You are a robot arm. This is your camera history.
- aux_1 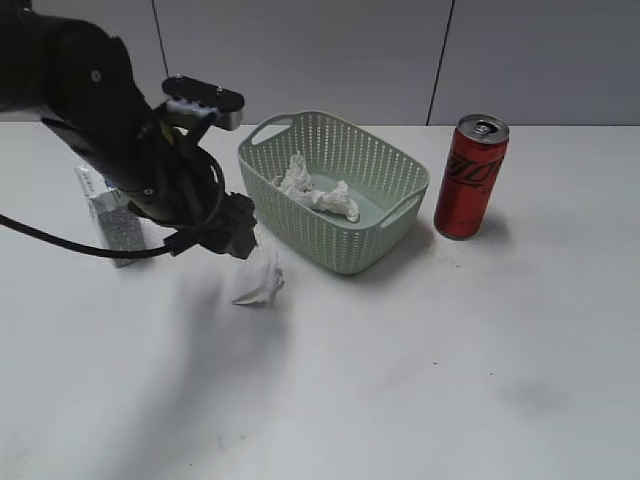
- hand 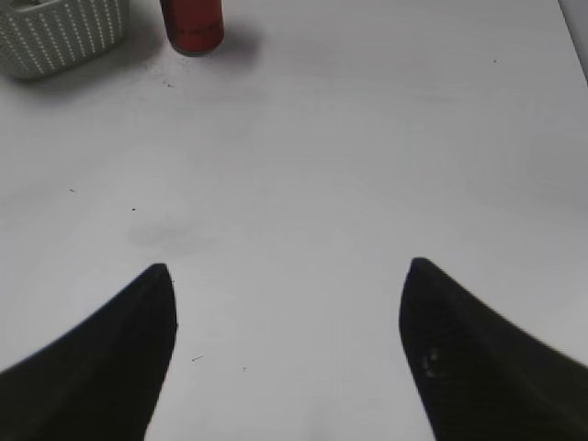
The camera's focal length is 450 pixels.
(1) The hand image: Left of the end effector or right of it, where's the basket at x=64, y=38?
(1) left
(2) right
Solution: (1)
